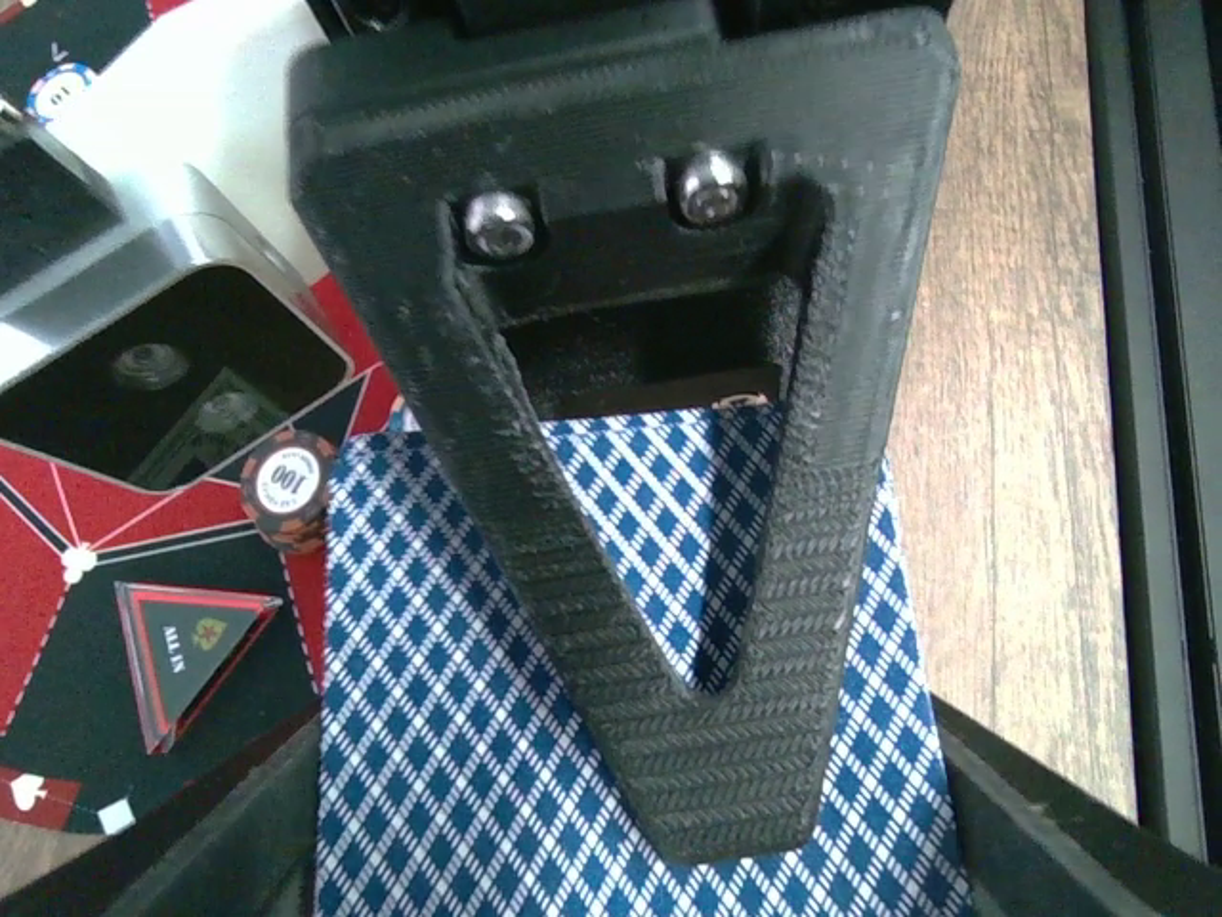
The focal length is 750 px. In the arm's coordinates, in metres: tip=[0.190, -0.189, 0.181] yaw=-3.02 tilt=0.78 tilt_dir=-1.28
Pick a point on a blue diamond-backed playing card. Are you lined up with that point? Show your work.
Blue diamond-backed playing card: at (468, 801)
Going straight down, the gripper lands at: (623, 737)
Error right in the picture ~ -0.014 m
Error up in the picture ~ -0.005 m
Picture right, in the arm's axes = (cos(yaw), sin(yaw)) = (cos(-3.02), sin(-3.02)) = (-0.993, -0.121)
Picture up, in the arm's axes = (-sin(yaw), cos(yaw)) = (0.121, -0.993)
Move = error right * picture right + error up * picture up = -0.014 * (-0.993, -0.121) + (-0.005) * (0.121, -0.993) = (0.013, 0.007) m
Target = tip + move = (0.190, -0.189) + (0.013, 0.007) = (0.203, -0.182) m
Length of the move = sqrt(0.013**2 + 0.007**2) = 0.015 m
Lined up (within 0.02 m)? 0.015 < 0.02, so yes
